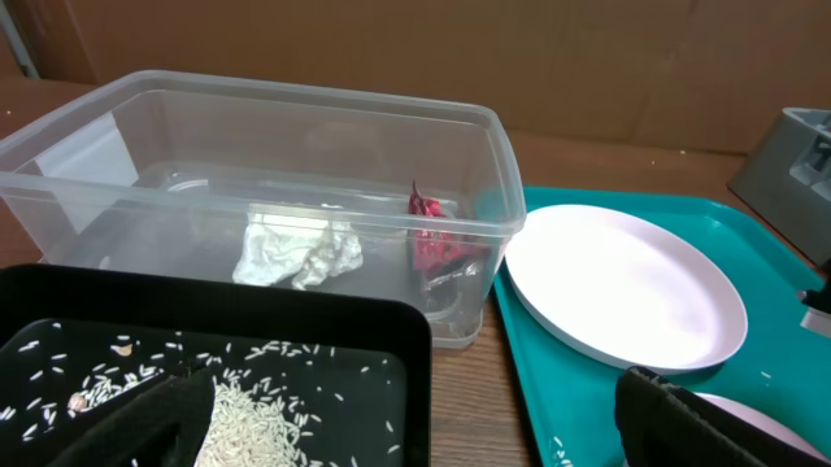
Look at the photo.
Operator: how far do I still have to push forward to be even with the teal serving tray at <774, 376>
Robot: Around 15.4 cm forward.
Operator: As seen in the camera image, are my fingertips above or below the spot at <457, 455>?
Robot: In the camera image, the fingertips are above the spot at <457, 455>.
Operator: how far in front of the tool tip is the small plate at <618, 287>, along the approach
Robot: 22.7 cm forward.
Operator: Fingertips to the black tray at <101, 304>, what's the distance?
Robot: The gap is 26.4 cm.
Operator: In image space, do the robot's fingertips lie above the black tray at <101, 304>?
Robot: No.
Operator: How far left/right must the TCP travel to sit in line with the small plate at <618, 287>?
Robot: Roughly 16.9 cm to the right for the small plate at <618, 287>.
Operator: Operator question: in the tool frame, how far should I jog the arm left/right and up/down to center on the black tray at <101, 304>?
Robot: To center the black tray at <101, 304> on the tool axis, the gripper moves 20.1 cm to the left and 8.5 cm down.
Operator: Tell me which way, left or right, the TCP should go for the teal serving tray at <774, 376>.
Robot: right
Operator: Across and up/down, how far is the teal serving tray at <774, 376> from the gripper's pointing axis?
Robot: Aligning the claw with the teal serving tray at <774, 376> in the gripper frame takes 25.7 cm to the right and 15.2 cm down.
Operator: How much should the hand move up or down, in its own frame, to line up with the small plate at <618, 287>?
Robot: The up/down move of the end effector in its own frame that lines it up with the small plate at <618, 287> is 12.3 cm down.
